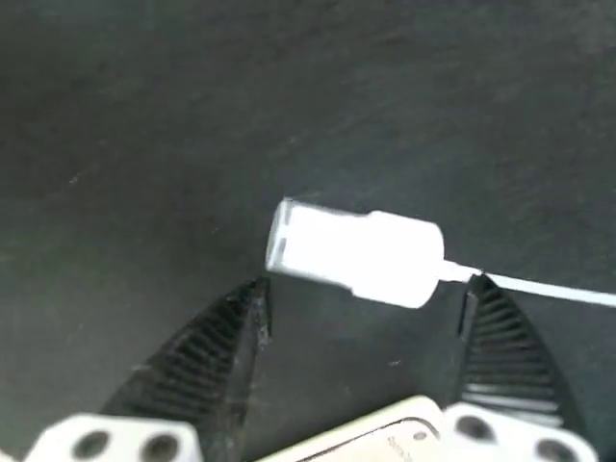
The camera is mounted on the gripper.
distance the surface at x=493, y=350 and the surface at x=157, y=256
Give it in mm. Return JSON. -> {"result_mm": 91}
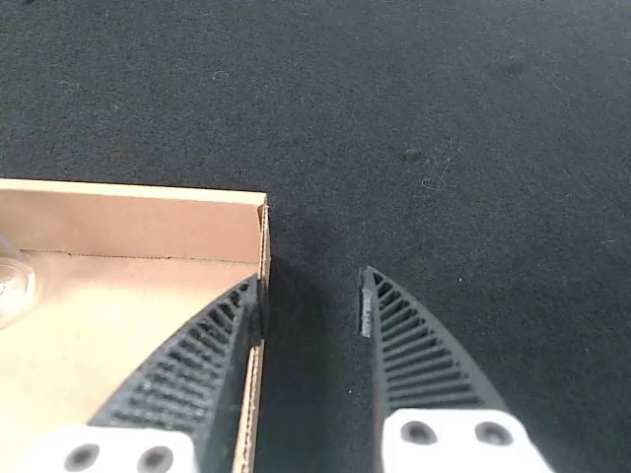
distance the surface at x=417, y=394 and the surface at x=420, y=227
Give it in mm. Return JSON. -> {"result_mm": 148}
